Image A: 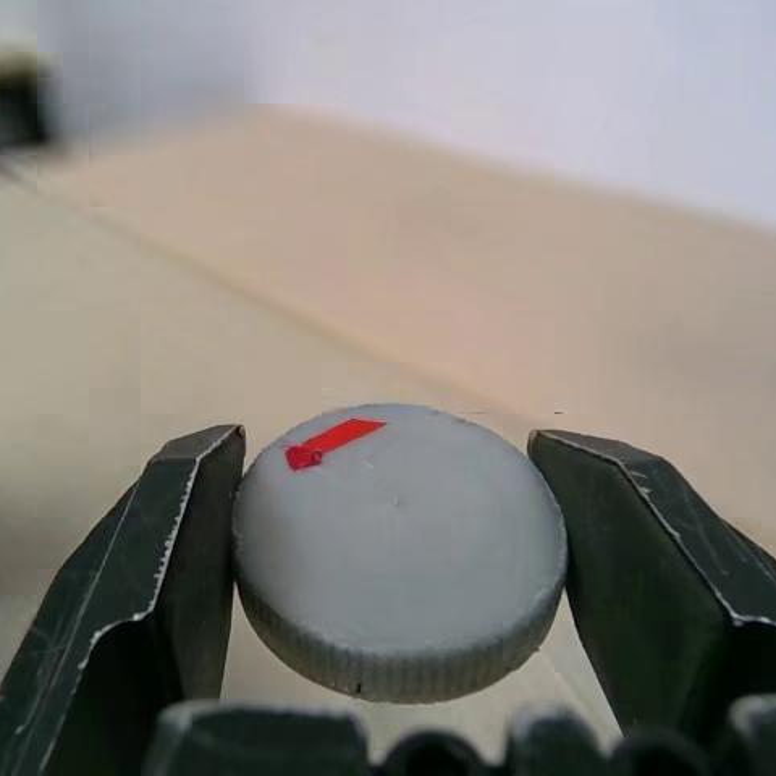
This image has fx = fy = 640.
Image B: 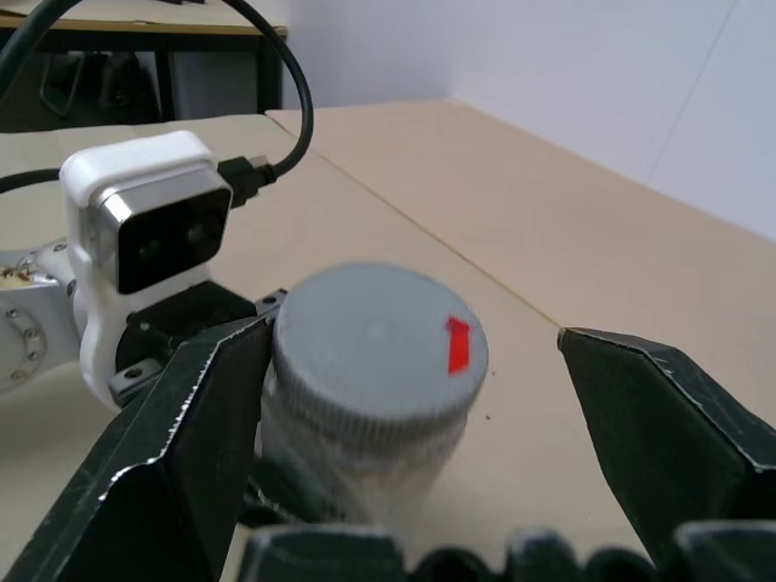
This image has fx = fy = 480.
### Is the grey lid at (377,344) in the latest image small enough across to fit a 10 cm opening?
Yes.

